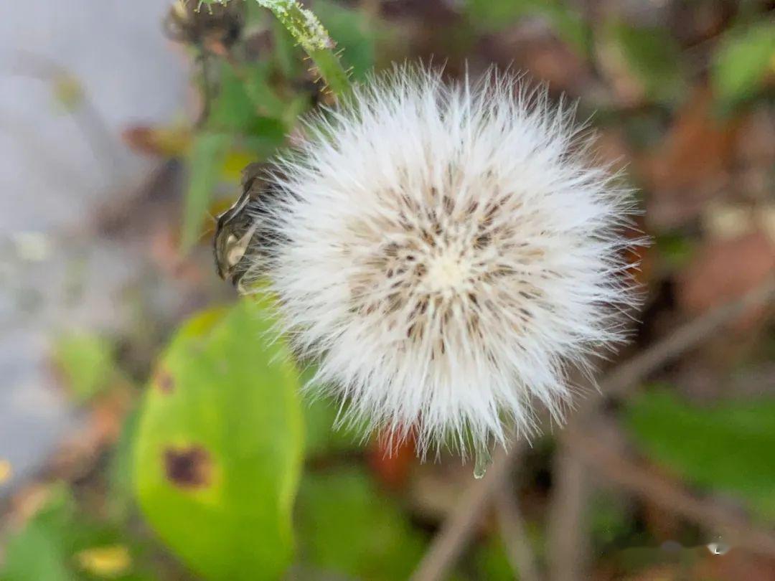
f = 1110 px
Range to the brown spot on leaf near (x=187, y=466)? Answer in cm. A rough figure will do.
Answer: 13 cm
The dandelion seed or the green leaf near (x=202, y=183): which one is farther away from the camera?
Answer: The green leaf
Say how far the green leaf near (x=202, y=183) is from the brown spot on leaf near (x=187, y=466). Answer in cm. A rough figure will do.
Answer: 4 cm
